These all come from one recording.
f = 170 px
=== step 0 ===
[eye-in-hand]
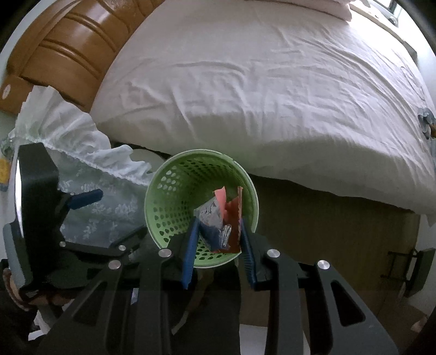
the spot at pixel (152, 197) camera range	15.6 in.
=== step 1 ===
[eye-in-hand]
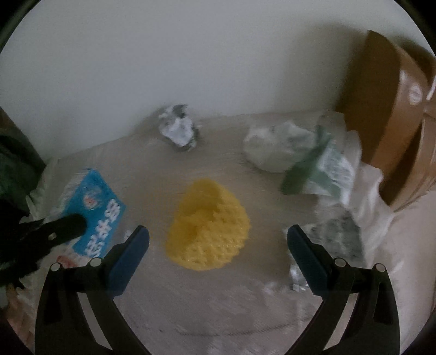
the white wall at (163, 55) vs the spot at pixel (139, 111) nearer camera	The white wall at (163, 55).
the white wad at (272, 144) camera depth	6.4 in.
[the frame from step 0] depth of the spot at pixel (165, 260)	2.8 in.
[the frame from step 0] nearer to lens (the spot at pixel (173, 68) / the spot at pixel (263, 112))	The spot at pixel (263, 112).
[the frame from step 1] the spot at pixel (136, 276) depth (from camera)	5.6 in.
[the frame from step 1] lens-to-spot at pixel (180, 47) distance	6.0 in.
